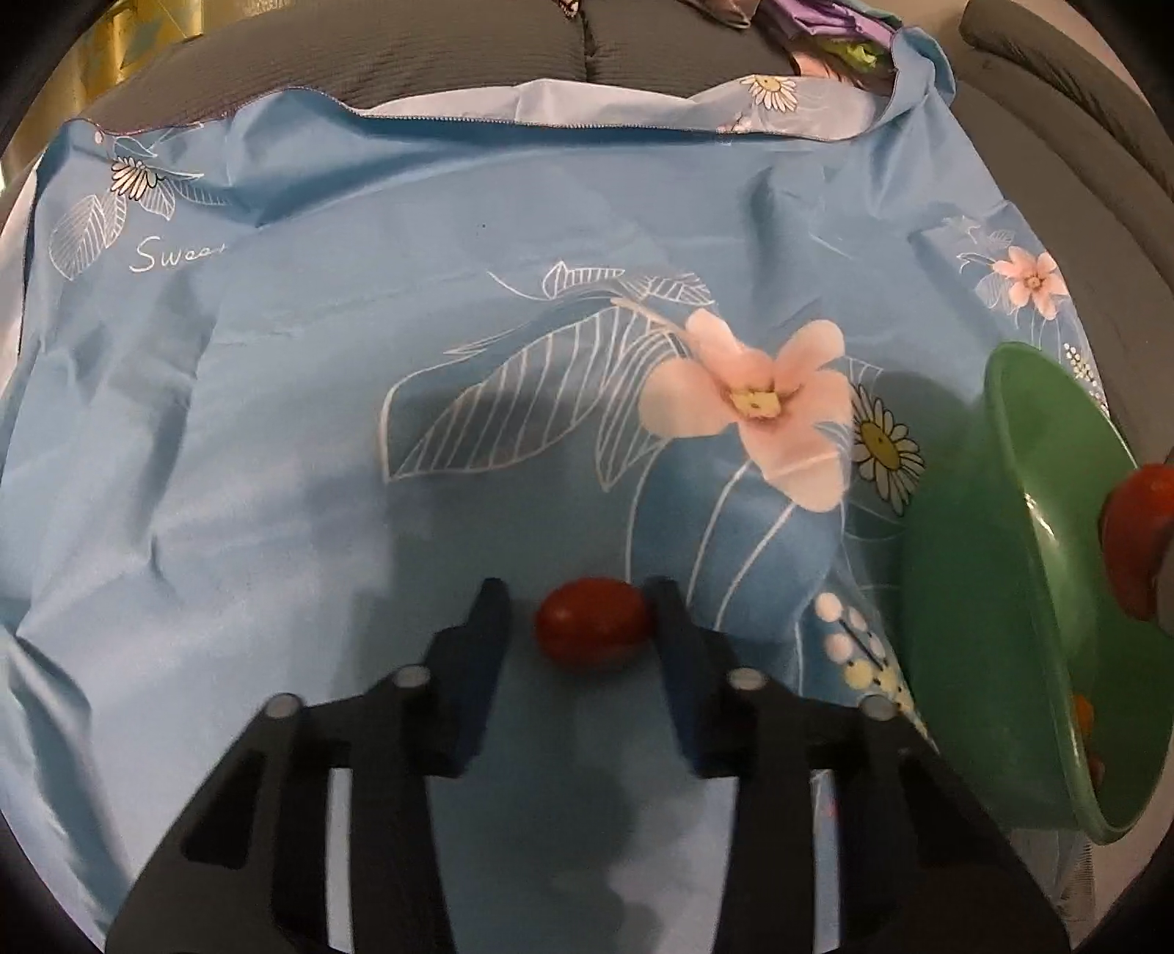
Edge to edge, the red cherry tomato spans 2.9 cm.
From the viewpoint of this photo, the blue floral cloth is 12.3 cm away.
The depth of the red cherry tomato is 10.6 cm.
